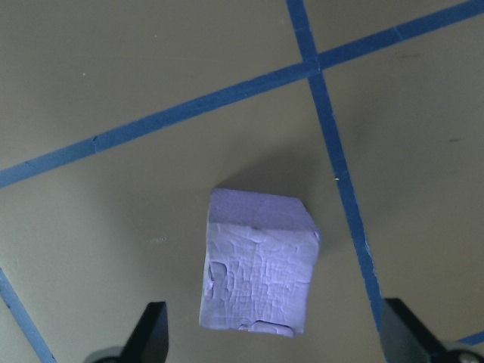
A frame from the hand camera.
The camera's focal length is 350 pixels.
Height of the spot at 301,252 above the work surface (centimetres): 6.2
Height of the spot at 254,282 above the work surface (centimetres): 6.3
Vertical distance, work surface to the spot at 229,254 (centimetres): 6.2
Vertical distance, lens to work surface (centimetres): 22.3
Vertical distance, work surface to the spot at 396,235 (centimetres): 0.0
